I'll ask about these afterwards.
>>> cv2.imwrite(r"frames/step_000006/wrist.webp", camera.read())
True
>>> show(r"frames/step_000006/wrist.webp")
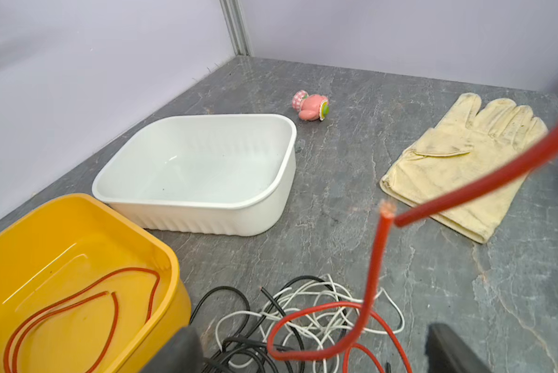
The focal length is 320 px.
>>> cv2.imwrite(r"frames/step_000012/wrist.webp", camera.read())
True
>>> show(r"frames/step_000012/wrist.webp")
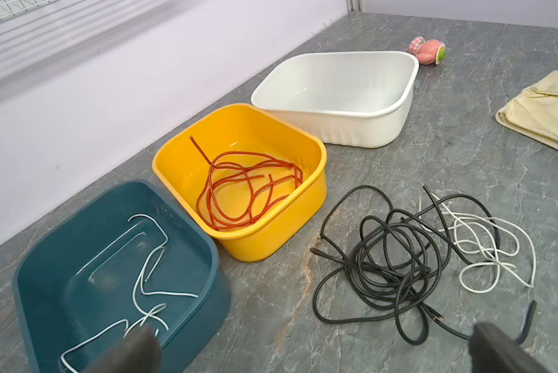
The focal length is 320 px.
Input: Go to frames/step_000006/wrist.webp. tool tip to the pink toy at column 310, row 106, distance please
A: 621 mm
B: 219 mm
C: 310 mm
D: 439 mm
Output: D: 439 mm
